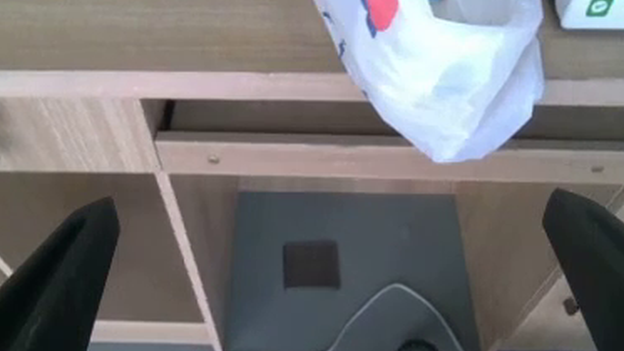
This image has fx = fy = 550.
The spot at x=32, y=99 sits 48cm from the camera.
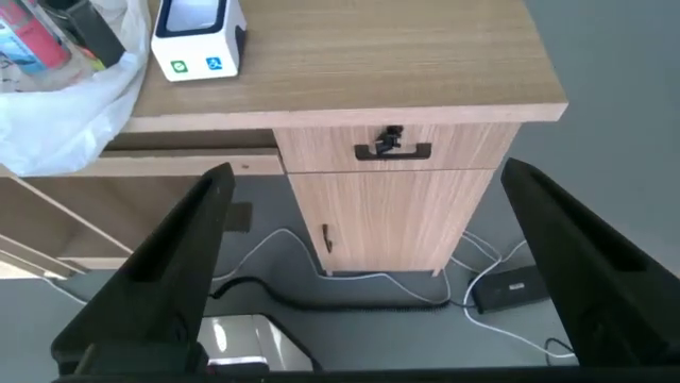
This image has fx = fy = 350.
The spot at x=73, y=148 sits 39cm from the camera.
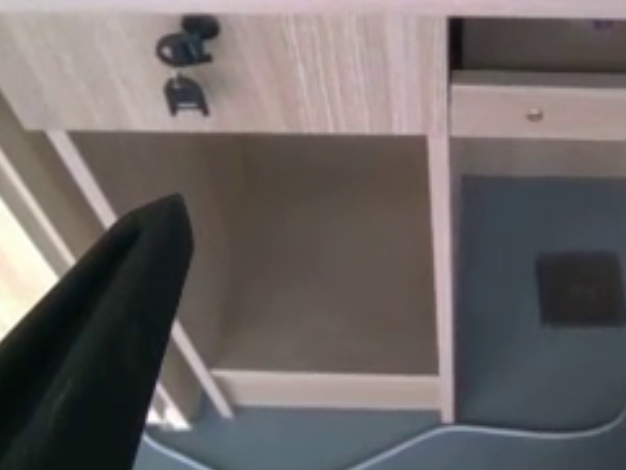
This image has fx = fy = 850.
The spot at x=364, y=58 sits 52cm from the camera.
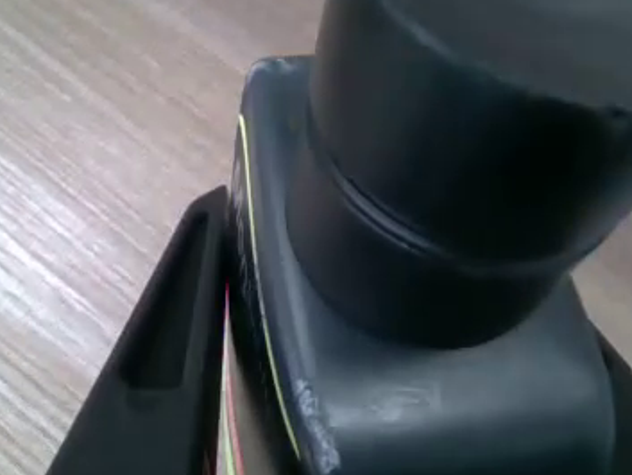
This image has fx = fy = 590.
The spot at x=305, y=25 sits 28cm from the camera.
